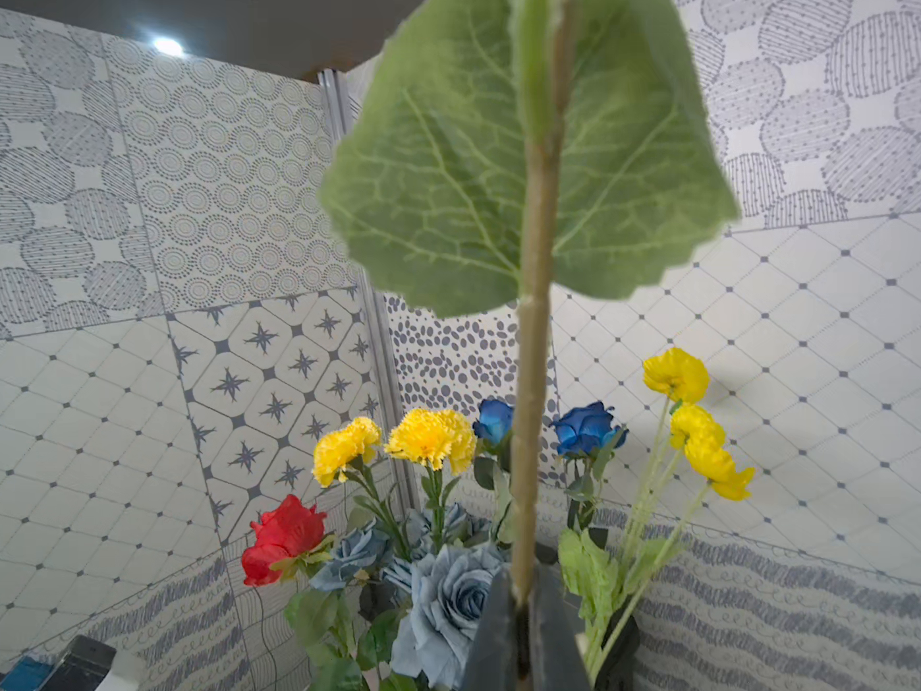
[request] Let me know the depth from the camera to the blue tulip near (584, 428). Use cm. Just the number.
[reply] 41.9
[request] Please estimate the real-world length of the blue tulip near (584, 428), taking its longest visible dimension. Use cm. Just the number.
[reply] 6.1
